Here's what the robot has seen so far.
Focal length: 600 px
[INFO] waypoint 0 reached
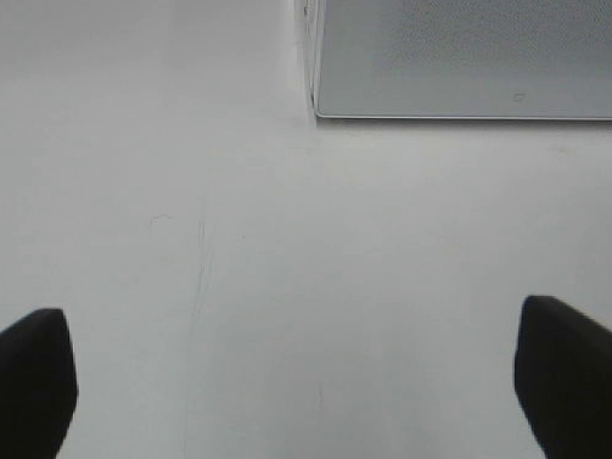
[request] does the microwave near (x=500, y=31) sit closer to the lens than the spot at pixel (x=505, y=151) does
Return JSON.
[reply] {"answer": true}
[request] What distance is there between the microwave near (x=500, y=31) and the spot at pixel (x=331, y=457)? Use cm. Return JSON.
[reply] {"answer_cm": 32.3}
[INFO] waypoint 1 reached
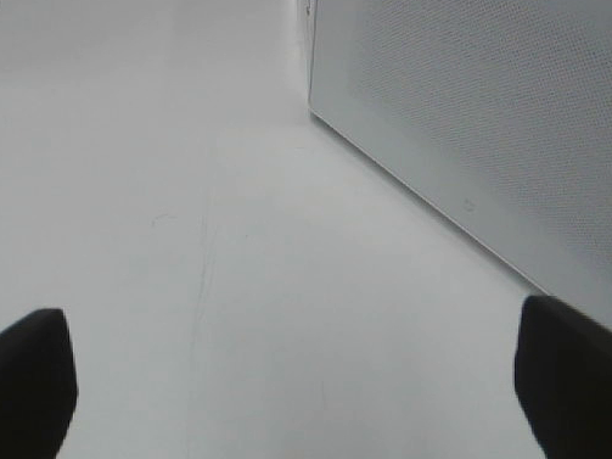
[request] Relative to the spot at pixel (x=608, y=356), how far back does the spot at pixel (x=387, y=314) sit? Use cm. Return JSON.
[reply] {"answer_cm": 31.9}
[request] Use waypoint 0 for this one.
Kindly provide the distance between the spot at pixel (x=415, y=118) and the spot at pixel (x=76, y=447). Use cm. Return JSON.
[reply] {"answer_cm": 37.0}
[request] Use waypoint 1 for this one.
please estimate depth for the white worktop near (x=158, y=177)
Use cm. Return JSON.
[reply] {"answer_cm": 48.7}
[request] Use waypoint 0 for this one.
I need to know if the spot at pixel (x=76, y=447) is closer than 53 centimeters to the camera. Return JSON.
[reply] {"answer": true}
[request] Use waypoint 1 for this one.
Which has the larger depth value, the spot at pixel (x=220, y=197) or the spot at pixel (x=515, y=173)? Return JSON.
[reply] {"answer": "spot at pixel (x=220, y=197)"}
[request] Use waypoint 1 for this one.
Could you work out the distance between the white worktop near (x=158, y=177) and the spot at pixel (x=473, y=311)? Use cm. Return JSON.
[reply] {"answer_cm": 26.4}
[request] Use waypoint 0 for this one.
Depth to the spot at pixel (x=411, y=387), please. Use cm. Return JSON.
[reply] {"answer_cm": 38.3}
